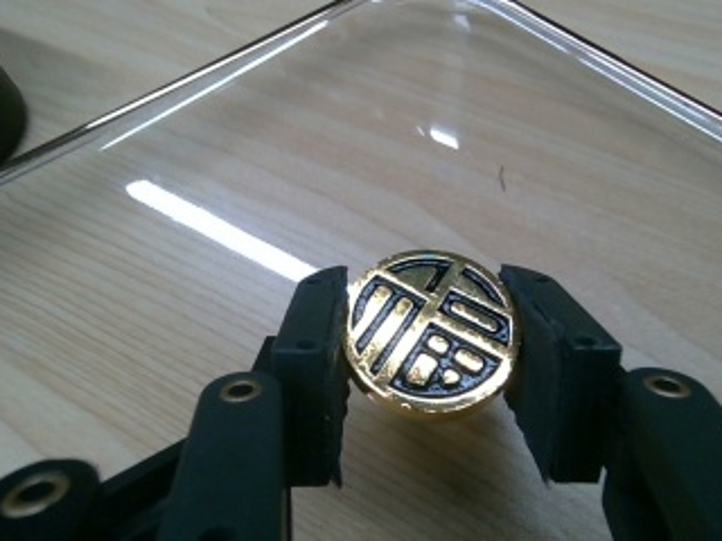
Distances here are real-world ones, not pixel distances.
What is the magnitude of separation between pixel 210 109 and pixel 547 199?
0.124m

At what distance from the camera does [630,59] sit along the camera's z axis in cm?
18.2

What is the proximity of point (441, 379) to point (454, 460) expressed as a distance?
0.041 meters

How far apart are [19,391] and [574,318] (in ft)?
0.438

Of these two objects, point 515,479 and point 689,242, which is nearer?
point 515,479

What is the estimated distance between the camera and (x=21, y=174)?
0.560ft

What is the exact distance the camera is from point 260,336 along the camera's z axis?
5.18 inches

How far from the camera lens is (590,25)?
19.5cm

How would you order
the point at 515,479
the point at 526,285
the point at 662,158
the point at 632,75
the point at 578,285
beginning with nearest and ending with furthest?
1. the point at 526,285
2. the point at 515,479
3. the point at 578,285
4. the point at 662,158
5. the point at 632,75

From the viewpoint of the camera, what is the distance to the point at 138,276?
0.145 meters

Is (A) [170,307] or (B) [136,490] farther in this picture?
(A) [170,307]

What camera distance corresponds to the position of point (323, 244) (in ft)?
0.480

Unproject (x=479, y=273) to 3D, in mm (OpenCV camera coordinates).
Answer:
(22, 1, 89)

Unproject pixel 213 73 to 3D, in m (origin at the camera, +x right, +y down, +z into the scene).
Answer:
(-0.058, -0.078, 0.195)

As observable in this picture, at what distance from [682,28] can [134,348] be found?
9.09 inches

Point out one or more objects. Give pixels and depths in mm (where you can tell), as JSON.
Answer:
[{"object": "gold knob", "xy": [429, 336], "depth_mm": 84}, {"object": "glass lid", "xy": [242, 145]}]

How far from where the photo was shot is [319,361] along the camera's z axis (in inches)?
2.77

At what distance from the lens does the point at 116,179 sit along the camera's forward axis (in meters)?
0.167
